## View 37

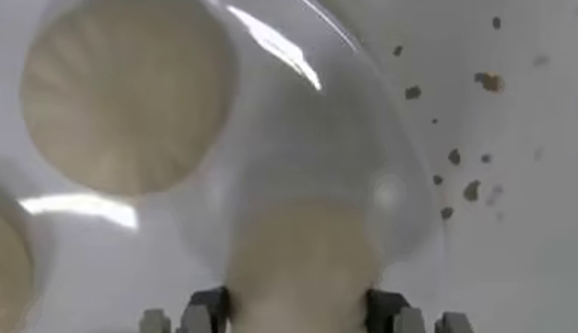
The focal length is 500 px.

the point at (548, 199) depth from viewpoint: 271 millimeters.
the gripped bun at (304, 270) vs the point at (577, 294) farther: The point at (577, 294).
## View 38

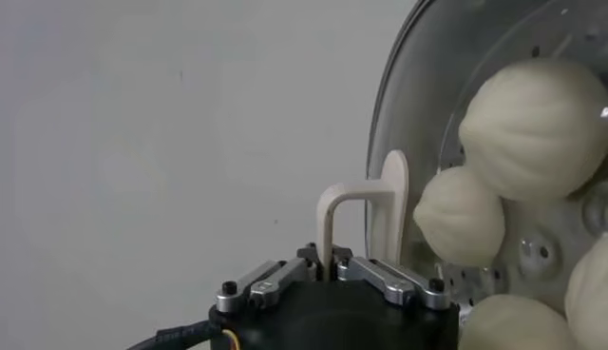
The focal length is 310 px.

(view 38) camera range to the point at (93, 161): 480 millimeters.
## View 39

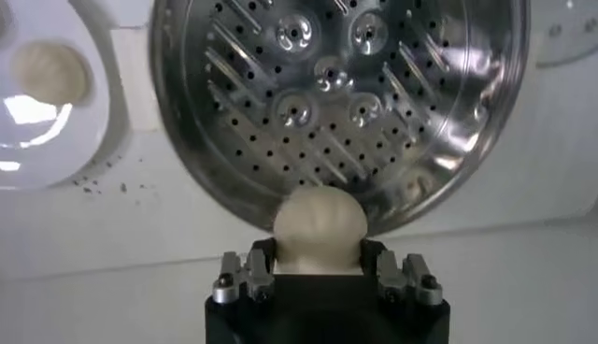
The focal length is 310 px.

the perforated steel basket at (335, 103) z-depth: 316 millimeters.
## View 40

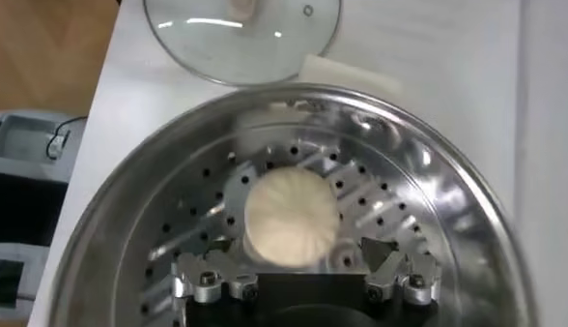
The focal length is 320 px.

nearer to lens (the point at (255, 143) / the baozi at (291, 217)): The baozi at (291, 217).
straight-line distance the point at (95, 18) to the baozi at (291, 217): 1375 millimeters.
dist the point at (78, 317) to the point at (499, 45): 614 millimeters.
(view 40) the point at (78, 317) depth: 196 millimeters.
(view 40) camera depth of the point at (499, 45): 487 millimeters.
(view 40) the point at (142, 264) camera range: 250 millimeters.
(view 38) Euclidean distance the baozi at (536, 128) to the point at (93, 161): 552 millimeters.
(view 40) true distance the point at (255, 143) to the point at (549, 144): 444 millimeters.
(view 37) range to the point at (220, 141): 235 millimeters.
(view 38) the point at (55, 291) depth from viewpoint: 517 millimeters.
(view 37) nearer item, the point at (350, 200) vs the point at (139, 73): The point at (139, 73).
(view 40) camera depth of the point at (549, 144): 450 millimeters.
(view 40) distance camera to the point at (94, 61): 1193 millimeters.
